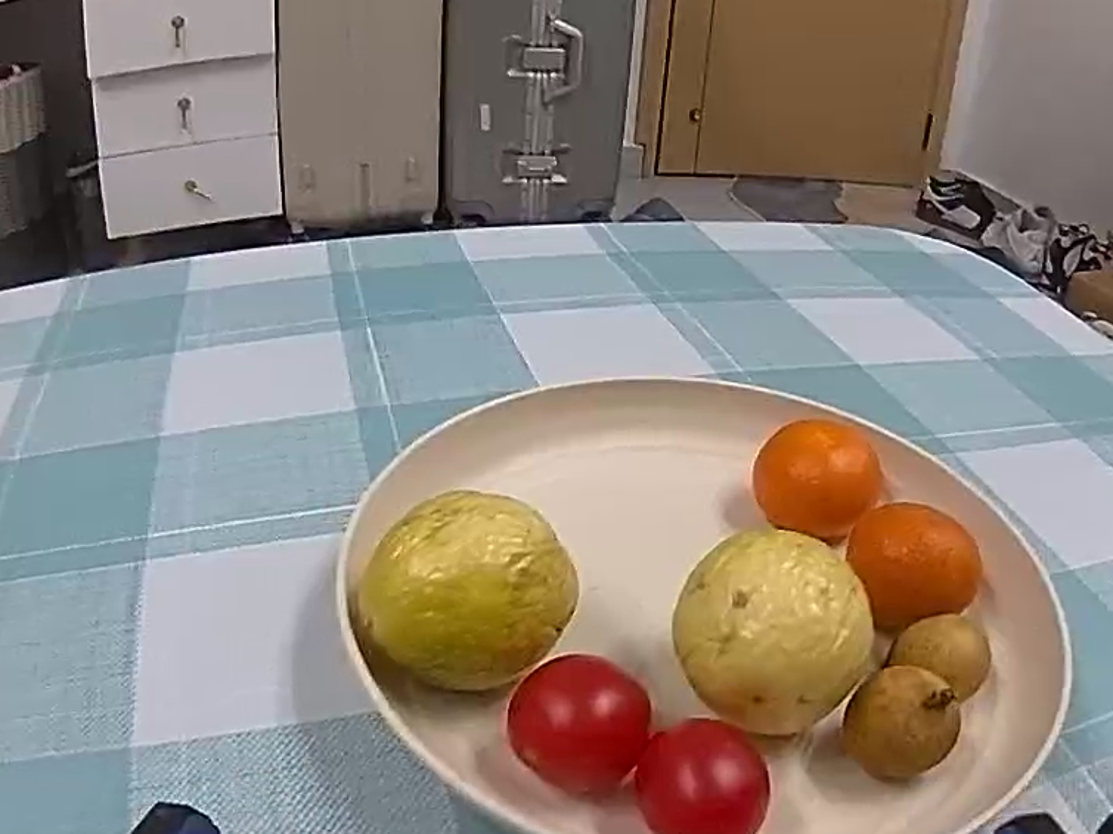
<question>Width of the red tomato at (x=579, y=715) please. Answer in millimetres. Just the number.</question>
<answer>36</answer>
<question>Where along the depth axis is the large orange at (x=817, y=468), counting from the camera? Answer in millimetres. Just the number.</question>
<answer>321</answer>
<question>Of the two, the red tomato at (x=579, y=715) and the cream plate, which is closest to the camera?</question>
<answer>red tomato</answer>
